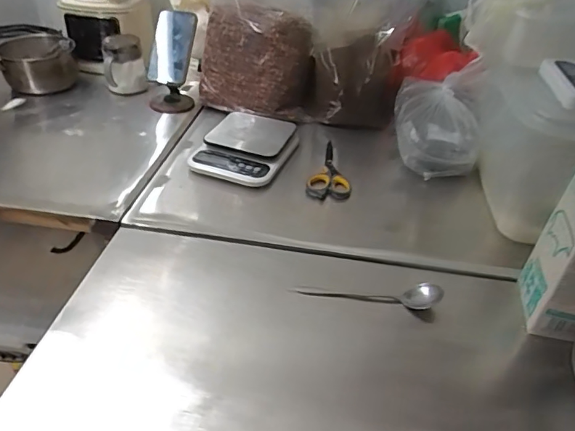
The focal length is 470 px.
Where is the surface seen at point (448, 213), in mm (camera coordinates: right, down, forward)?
(251, -3, 727)

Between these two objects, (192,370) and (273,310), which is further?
(273,310)

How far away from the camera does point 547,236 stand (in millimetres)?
542

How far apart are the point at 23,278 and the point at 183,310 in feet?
2.128

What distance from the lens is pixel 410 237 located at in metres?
0.679

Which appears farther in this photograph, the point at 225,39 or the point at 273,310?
the point at 225,39

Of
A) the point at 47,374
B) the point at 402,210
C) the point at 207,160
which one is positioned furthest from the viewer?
the point at 207,160

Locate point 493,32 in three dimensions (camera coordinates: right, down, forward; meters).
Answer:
(0.291, -0.258, 0.661)

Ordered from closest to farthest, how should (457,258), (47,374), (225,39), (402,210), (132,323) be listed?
1. (47,374)
2. (132,323)
3. (457,258)
4. (402,210)
5. (225,39)

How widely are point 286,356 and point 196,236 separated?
0.764ft

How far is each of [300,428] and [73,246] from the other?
0.814 m

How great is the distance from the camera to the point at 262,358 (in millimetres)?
517

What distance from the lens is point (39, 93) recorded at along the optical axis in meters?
1.006

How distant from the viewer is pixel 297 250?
0.651m

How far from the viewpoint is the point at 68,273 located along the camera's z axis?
102.9 centimetres

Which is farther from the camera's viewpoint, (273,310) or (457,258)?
(457,258)

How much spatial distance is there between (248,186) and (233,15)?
0.358 m

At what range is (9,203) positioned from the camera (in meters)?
0.692

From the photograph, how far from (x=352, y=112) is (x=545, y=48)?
14.27 inches

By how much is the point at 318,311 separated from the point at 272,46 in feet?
1.754

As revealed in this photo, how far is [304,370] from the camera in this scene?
0.513 metres

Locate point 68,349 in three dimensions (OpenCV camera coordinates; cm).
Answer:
(-23.7, 14.5, 50.4)

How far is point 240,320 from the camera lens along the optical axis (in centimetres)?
55.3
